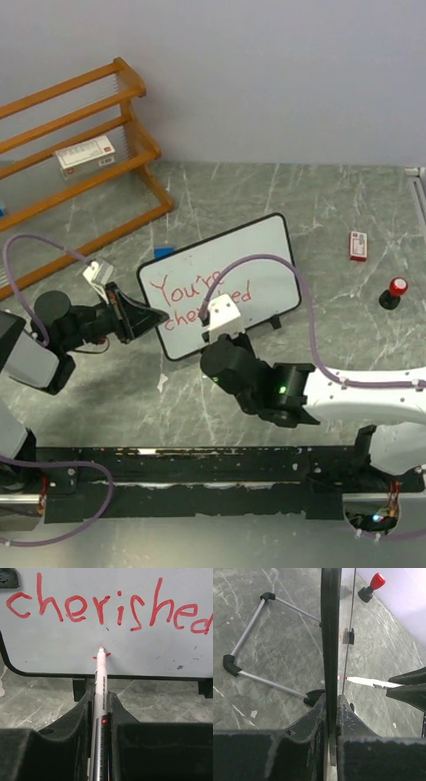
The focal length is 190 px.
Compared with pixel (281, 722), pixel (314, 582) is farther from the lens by 203mm.
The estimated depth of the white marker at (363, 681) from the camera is 227mm.
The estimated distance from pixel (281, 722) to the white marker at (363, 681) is 107mm.
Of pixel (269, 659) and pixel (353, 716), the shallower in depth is pixel (353, 716).
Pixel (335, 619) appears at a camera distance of 73mm.
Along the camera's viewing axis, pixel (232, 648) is 237mm out.
